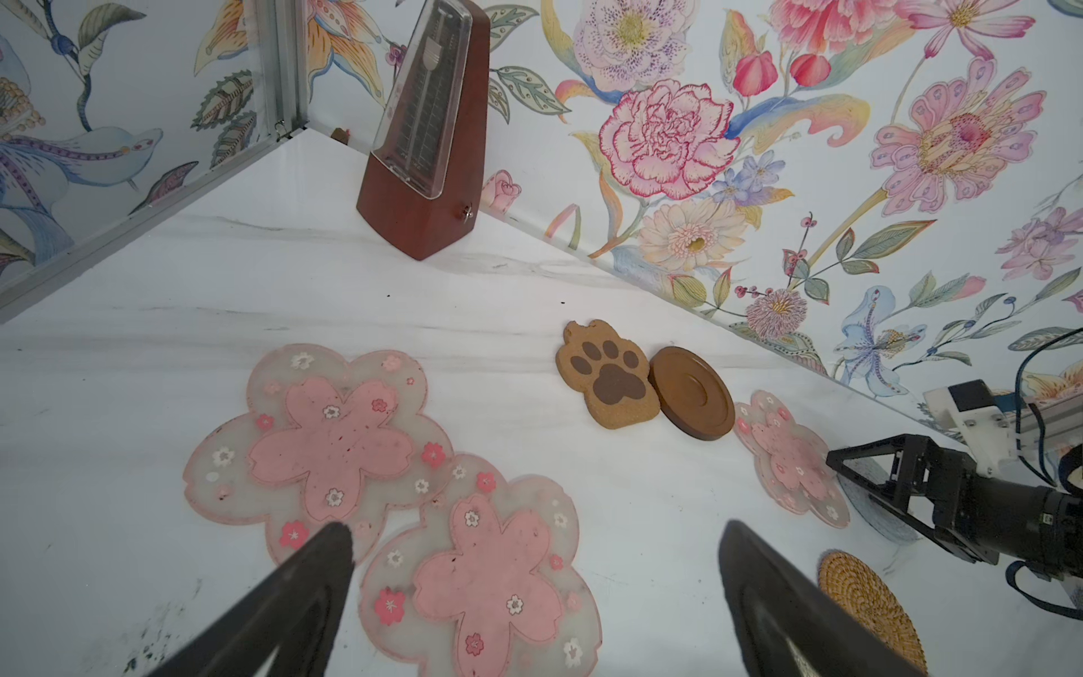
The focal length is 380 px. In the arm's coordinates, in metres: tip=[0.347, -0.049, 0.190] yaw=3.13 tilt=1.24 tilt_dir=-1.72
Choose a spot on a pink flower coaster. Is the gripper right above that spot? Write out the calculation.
Pink flower coaster: at (333, 449)
Where the gripper would land: (414, 639)
Gap right in the picture ≈ -0.074 m
Gap up in the picture ≈ 0.094 m
Picture right, in the arm's axes = (cos(yaw), sin(yaw)) = (cos(3.13), sin(3.13)) = (-1.000, 0.012)
Picture up, in the arm's axes = (-sin(yaw), cos(yaw)) = (-0.012, -1.000)
Move = gap right * picture right + gap up * picture up = -0.074 * (-1.000, 0.012) + 0.094 * (-0.012, -1.000) = (0.073, -0.095) m
New position = tip + move = (0.347, -0.049) + (0.073, -0.095) = (0.420, -0.144) m
Length of the move = sqrt(0.073^2 + (-0.095)^2) = 0.120 m
Lined up (within 0.02 m)? 0.120 >= 0.02, so no
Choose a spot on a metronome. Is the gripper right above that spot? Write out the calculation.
Metronome: at (419, 196)
Where the gripper would land: (414, 639)
Gap right in the picture ≈ -0.069 m
Gap up in the picture ≈ 0.307 m
Picture right, in the arm's axes = (cos(yaw), sin(yaw)) = (cos(3.13), sin(3.13)) = (-1.000, 0.012)
Picture up, in the arm's axes = (-sin(yaw), cos(yaw)) = (-0.012, -1.000)
Move = gap right * picture right + gap up * picture up = -0.069 * (-1.000, 0.012) + 0.307 * (-0.012, -1.000) = (0.065, -0.308) m
New position = tip + move = (0.347, -0.049) + (0.065, -0.308) = (0.412, -0.357) m
Length of the move = sqrt(0.065^2 + (-0.308)^2) = 0.315 m
Lined up (within 0.02 m)? 0.315 >= 0.02, so no
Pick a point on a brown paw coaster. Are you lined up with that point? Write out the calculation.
Brown paw coaster: at (603, 365)
Where the gripper would land: (414, 639)
Gap right in the picture ≈ 0.151 m
Gap up in the picture ≈ 0.221 m
Picture right, in the arm's axes = (cos(yaw), sin(yaw)) = (cos(3.13), sin(3.13)) = (-1.000, 0.012)
Picture up, in the arm's axes = (-sin(yaw), cos(yaw)) = (-0.012, -1.000)
Move = gap right * picture right + gap up * picture up = 0.151 * (-1.000, 0.012) + 0.221 * (-0.012, -1.000) = (-0.154, -0.219) m
New position = tip + move = (0.347, -0.049) + (-0.154, -0.219) = (0.193, -0.268) m
Length of the move = sqrt((-0.154)^2 + (-0.219)^2) = 0.268 m
Lined up (within 0.02 m)? 0.268 >= 0.02, so no
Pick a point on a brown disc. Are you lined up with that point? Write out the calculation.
Brown disc: at (697, 403)
Where the gripper would land: (414, 639)
Gap right in the picture ≈ 0.269 m
Gap up in the picture ≈ 0.204 m
Picture right, in the arm's axes = (cos(yaw), sin(yaw)) = (cos(3.13), sin(3.13)) = (-1.000, 0.012)
Picture up, in the arm's axes = (-sin(yaw), cos(yaw)) = (-0.012, -1.000)
Move = gap right * picture right + gap up * picture up = 0.269 * (-1.000, 0.012) + 0.204 * (-0.012, -1.000) = (-0.271, -0.201) m
New position = tip + move = (0.347, -0.049) + (-0.271, -0.201) = (0.076, -0.250) m
Length of the move = sqrt((-0.271)^2 + (-0.201)^2) = 0.337 m
Lined up (within 0.02 m)? 0.337 >= 0.02, so no
